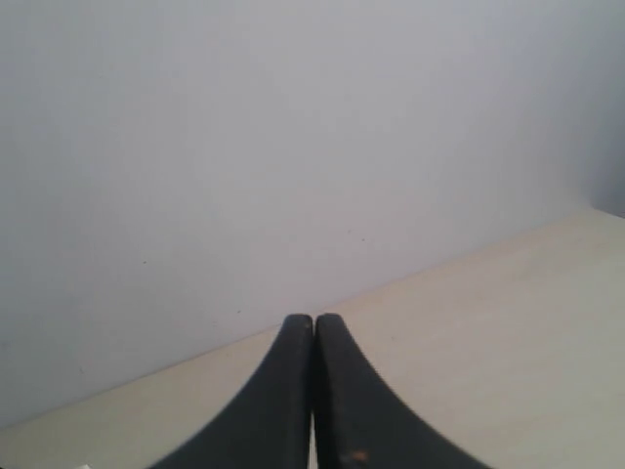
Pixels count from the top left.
viewer distance to the point at [326, 382]: 0.088 m
the point at [476, 18] distance to camera: 0.571 m
excess range of the point at [68, 409] relative to the point at [209, 61]: 0.128 m
3D distance between the point at [339, 360] and the point at [104, 251]: 0.624 m
